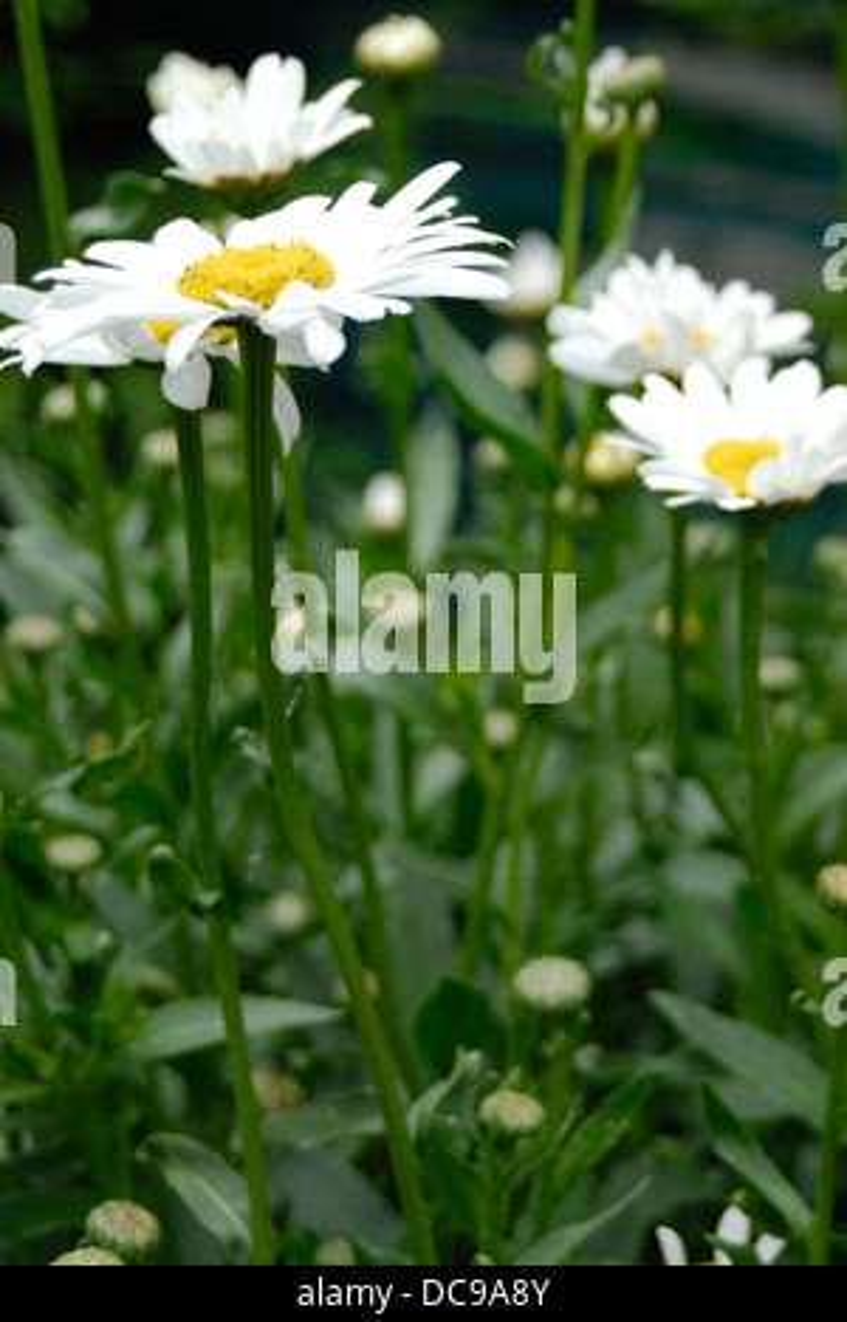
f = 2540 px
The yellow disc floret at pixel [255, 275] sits 41.9 centimeters from the camera.
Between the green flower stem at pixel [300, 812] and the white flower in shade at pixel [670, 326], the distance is 14.2 centimeters.
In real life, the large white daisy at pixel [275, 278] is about 7.8 centimeters long.
